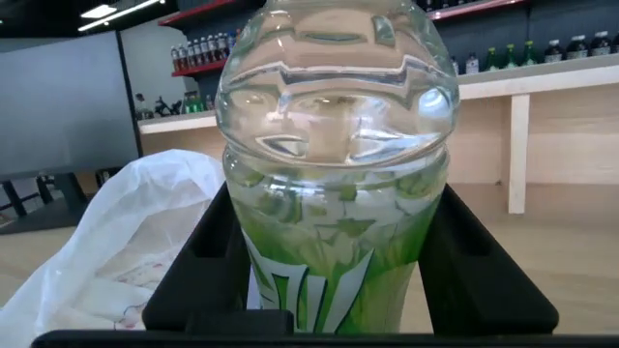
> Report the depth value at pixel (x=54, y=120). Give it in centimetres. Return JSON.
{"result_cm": 74}
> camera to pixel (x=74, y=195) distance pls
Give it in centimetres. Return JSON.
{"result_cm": 80}
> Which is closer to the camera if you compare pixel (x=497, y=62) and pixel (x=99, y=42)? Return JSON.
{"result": "pixel (x=99, y=42)"}
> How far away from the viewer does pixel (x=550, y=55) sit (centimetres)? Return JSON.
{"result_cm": 143}
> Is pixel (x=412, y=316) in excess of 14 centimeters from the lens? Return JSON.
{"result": true}
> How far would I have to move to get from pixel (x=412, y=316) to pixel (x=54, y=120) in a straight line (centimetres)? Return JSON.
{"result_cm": 87}
